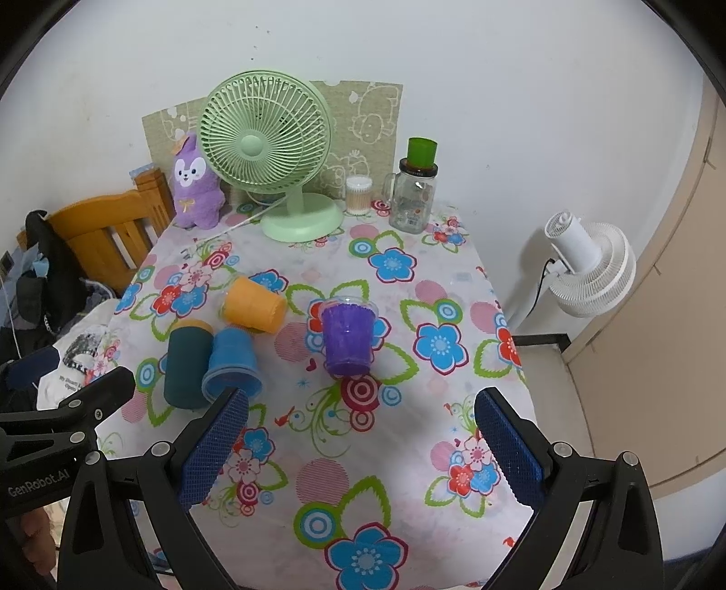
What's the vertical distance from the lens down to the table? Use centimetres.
32.5 centimetres.

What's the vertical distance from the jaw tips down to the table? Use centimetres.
20.2 centimetres.

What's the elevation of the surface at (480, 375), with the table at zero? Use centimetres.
0.0 centimetres.

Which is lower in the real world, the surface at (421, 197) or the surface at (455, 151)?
The surface at (421, 197).

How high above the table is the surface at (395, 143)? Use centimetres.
14.4 centimetres.

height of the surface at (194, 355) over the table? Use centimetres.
5.0 centimetres.

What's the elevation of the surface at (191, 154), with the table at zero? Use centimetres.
16.8 centimetres.

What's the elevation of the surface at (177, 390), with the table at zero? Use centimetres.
4.9 centimetres.

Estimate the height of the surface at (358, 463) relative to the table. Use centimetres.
0.0 centimetres.

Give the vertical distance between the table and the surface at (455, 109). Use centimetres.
24.5 centimetres.

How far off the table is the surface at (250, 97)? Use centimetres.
28.5 centimetres.

